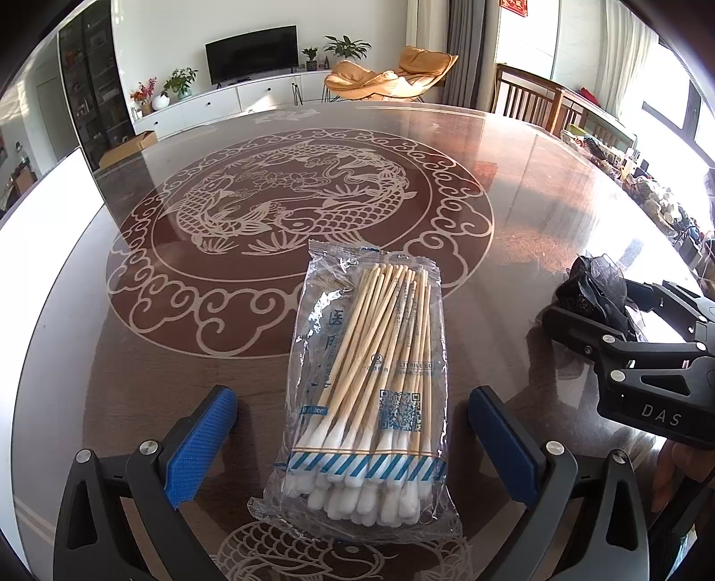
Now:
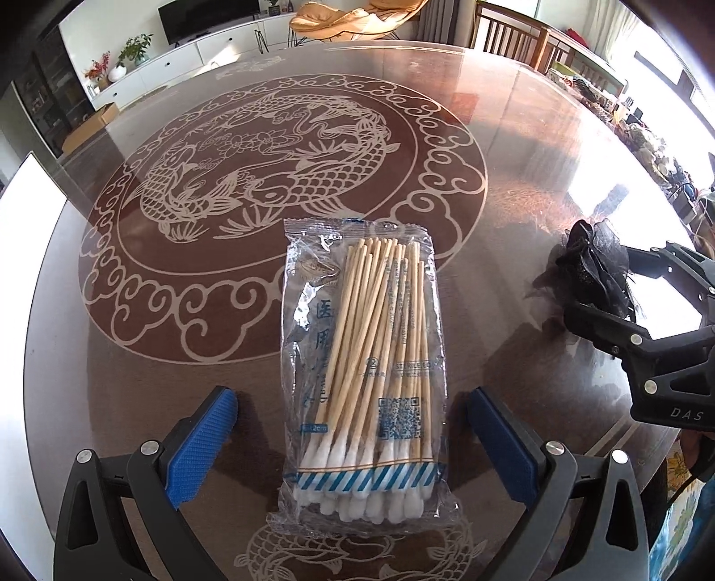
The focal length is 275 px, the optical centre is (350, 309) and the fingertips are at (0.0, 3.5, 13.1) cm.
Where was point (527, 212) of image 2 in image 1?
[530, 253]
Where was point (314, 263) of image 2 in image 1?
[331, 278]
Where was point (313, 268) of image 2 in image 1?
[330, 283]
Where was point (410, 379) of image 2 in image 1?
[412, 377]
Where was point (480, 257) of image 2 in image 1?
[483, 289]
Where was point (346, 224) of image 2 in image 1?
[363, 251]
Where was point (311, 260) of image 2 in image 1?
[329, 276]
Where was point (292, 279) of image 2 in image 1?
[310, 291]
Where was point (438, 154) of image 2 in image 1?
[450, 203]
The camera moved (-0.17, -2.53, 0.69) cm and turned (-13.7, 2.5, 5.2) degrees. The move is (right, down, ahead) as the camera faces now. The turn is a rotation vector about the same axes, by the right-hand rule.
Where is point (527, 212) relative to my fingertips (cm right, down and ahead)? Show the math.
Same point in image 1: (530, 253)
Lens distortion: too large to triangulate
Estimated depth: about 15.0 cm
Right of the camera: about 12.0 cm
Down from the camera: about -6.6 cm
Offset = (right, down, depth) - fingertips = (12.0, -6.6, 15.0) - (0.0, 3.5, 13.1) = (12.0, -10.1, 1.9) cm
Would closing now pinch that exact spot? no
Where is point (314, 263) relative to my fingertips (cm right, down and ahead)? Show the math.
Same point in image 1: (331, 278)
Lens distortion: small
Without the rotation = (331, 278) rotated by (13.7, -2.5, -5.2) degrees = (311, 211)
Parallax in y = 211 - 263 = -52 px
Pixels from centre = 211 - 309 = -98 px
Depth = (focal length * move down - pixels from centre * move ahead) / parallax = (275 * (-2.53) - (-98) * 0.69) / (-52) = (-695.75 - (-67.62)) / (-52) = -628.13 / (-52) = 12.1 cm
Right of the camera = (x - centre x) * depth / focal length = (314 - 350) * 12.1 / 275 = -1.6 cm
Down from the camera = (y - centre y) * depth / focal length = (263 - 309) * 12.1 / 275 = -2.0 cm
Offset = (right, down, depth) - fingertips = (-1.6, -2.0, 12.1) - (0.0, 3.5, 13.1) = (-1.6, -5.5, -1.0) cm
Would closing now pinch that exact spot? no
